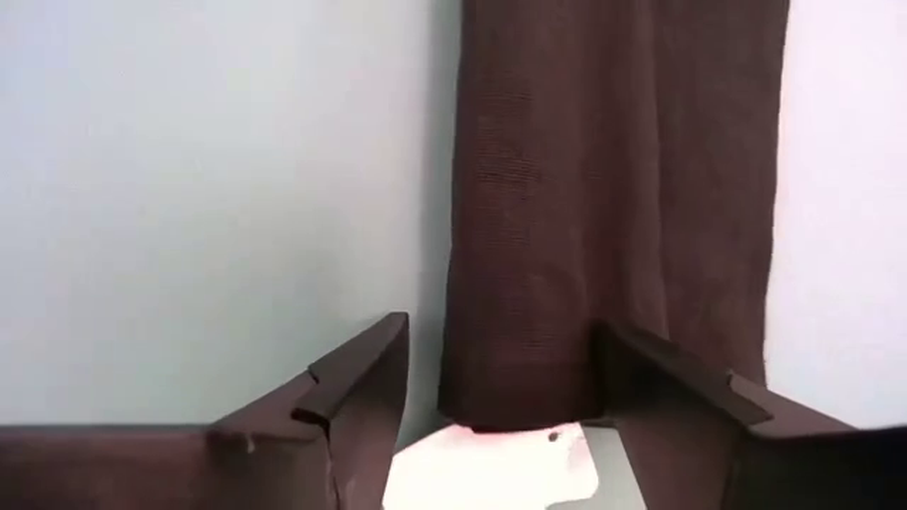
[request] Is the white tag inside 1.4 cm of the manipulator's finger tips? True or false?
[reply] False
